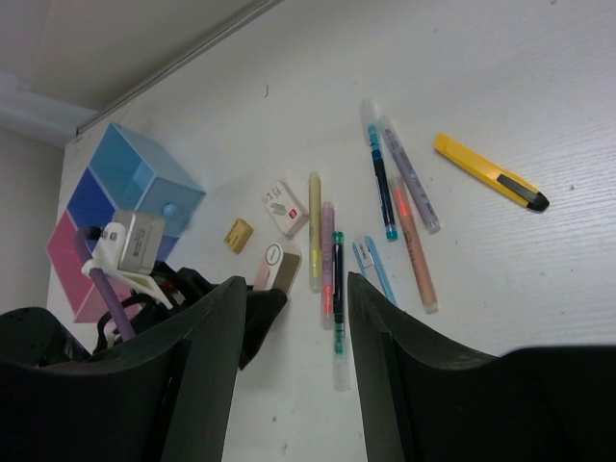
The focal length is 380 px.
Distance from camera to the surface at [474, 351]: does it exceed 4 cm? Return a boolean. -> true
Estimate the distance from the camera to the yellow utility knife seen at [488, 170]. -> about 29.3 cm
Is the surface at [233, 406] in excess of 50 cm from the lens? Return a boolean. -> false
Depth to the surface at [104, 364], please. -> about 6.6 cm
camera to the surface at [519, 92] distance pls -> about 29.7 cm
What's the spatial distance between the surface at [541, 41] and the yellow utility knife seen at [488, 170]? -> about 11.1 cm
